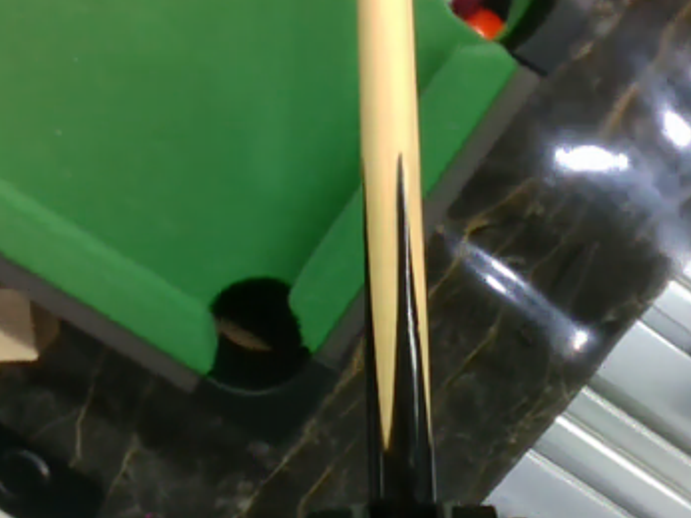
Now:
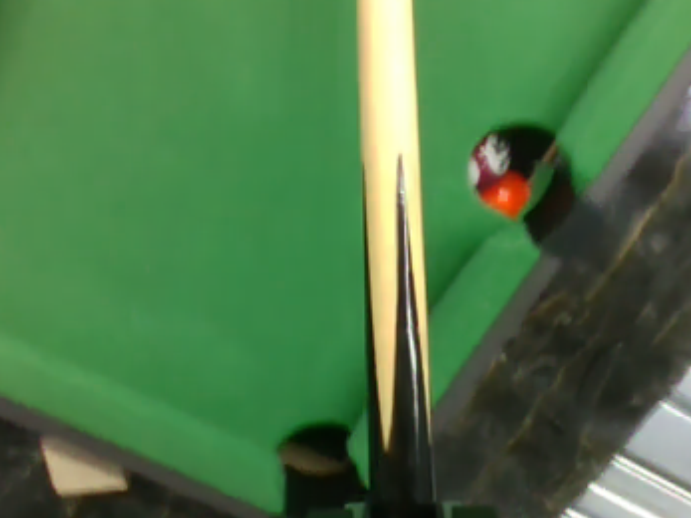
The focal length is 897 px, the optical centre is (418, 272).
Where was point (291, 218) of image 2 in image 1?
[242, 16]
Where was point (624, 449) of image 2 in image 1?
[597, 375]
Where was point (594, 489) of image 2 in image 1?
[563, 422]
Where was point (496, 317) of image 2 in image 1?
[462, 140]
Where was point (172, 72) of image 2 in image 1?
out of view
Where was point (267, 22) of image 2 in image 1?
out of view
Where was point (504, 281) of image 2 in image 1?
[473, 96]
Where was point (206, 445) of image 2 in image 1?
[126, 277]
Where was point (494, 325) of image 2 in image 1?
[459, 150]
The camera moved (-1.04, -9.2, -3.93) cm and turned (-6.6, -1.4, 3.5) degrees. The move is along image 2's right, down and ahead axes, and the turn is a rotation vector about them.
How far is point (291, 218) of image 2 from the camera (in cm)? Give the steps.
In image 1: (242, 16)
Lens distortion: small
Corrected for the turn = (242, 16) rotated by (6.6, 1.4, -3.5) degrees = (239, -87)
Disparity in y = -87 - 218 = -305 px
Pixels from centre = -87 - 272 = -359 px
Depth = (focal length · move down - pixels from centre · move ahead) / disparity = (897 · (-9.2) - (-359) · (-3.93)) / (-305) = (-8252.4 - 1410.87) / (-305) = -9663.27 / (-305) = 31.7 cm
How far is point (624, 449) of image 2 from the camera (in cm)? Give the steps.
In image 1: (597, 375)
Lens distortion: small
Corrected for the turn = (597, 375) rotated by (6.6, 1.4, -3.5) degrees = (622, 260)
Disparity in y = 260 - 449 = -189 px
Pixels from centre = 260 - 272 = -12 px
Depth = (focal length · move down - pixels from centre · move ahead) / disparity = (897 · (-9.2) - (-12) · (-3.93)) / (-189) = (-8252.4 - 47.16) / (-189) = -8299.56 / (-189) = 43.9 cm
